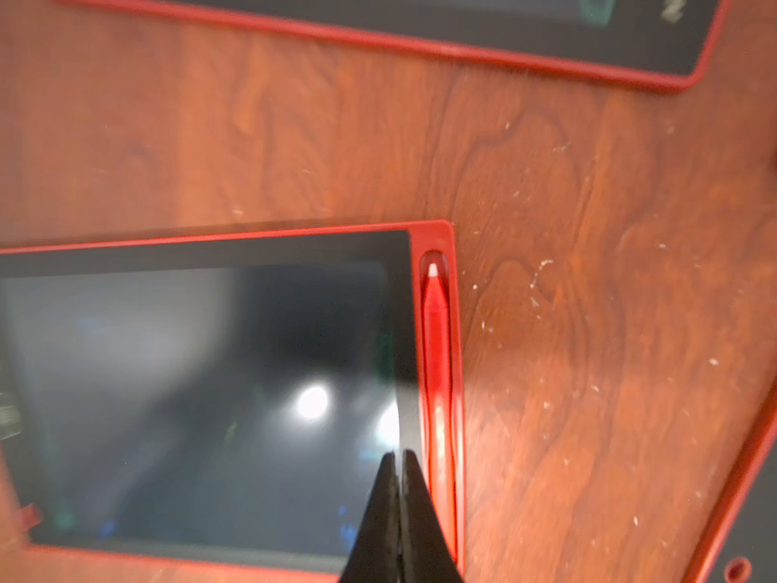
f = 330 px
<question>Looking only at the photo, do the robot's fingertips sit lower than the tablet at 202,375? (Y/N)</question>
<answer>Y</answer>
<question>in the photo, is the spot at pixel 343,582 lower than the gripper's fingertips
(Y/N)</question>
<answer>Y</answer>
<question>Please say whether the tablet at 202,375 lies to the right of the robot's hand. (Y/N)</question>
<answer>N</answer>
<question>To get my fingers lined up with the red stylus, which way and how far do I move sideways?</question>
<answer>Right: 9mm</answer>
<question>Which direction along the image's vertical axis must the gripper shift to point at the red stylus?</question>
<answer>Up</answer>
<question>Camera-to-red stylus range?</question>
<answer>113mm</answer>
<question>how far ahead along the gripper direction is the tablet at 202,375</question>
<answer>41mm</answer>
